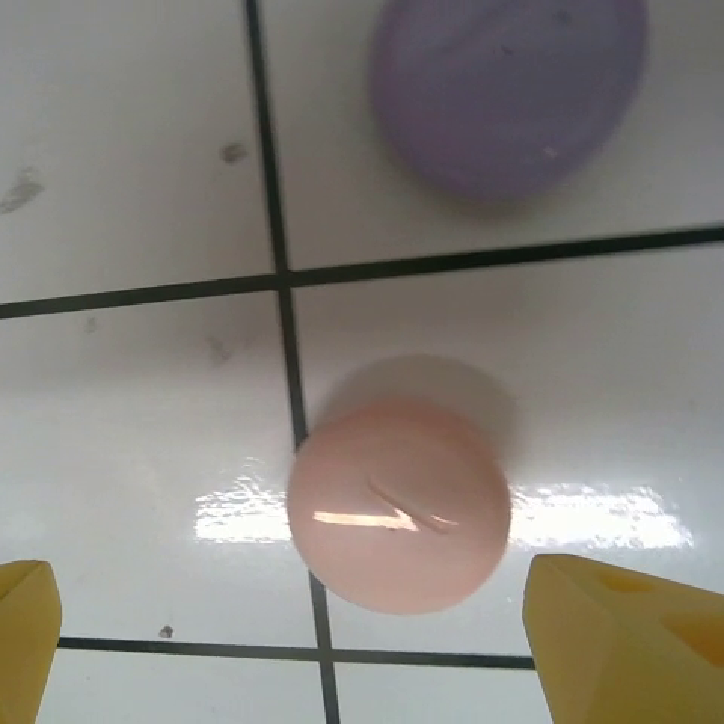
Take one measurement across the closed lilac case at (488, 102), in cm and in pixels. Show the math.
Physical span ≈ 4.6 cm
Endpoints: (370, 102), (631, 102)
Span in the image = 631 - 370 = 261 px
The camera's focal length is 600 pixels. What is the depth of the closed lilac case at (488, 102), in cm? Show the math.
Depth = focal length * physical span / span in the image = 600 * 4.6 / 261 = 10.6 cm
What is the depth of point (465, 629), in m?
0.149
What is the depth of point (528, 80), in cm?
10.5
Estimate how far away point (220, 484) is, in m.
0.155
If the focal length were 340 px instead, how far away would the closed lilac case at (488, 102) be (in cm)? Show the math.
Depth = focal length * physical span / span in the image = 340 * 4.6 / 261 = 6.0 cm
